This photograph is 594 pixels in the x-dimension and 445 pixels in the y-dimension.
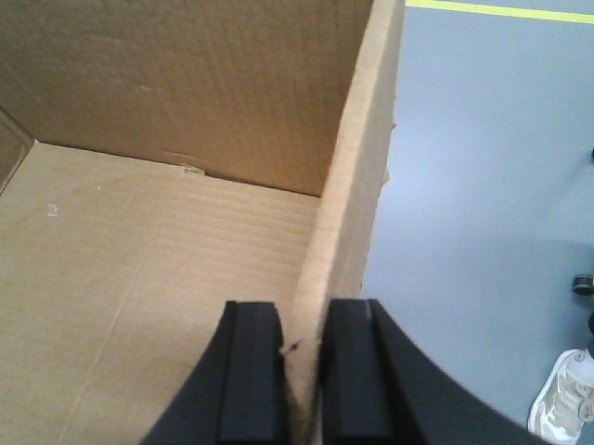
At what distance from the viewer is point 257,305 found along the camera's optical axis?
0.102 m

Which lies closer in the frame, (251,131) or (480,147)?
(251,131)

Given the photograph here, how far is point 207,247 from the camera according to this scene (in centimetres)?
32.4

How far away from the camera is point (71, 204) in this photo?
1.166ft

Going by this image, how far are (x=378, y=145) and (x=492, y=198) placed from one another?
1.277m

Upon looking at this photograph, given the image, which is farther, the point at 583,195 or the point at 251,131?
the point at 583,195

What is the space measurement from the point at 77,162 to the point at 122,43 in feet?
0.524

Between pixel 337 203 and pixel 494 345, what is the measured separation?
1315mm

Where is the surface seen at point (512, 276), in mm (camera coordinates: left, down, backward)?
(-608, 196, -1300)

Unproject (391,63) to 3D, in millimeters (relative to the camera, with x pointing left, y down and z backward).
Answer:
(-33, -51, -162)

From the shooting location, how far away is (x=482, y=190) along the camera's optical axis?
1346 mm

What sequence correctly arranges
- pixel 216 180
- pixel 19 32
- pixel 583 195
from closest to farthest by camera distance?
pixel 19 32
pixel 216 180
pixel 583 195

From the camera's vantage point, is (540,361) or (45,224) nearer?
(45,224)

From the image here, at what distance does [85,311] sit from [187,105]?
6.20 inches

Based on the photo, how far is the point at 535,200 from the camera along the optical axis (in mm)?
1359

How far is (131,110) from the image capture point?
309mm

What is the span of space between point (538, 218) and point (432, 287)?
50.6cm

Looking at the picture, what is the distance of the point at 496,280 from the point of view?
1323 millimetres

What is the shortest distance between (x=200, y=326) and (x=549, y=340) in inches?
49.67

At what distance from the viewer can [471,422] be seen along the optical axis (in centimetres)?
6.8

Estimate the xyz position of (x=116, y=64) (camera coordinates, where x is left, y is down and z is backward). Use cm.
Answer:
(10.4, -8.3, -26.6)

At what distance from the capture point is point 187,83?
0.264 metres

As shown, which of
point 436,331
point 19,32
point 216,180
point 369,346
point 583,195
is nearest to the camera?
point 369,346
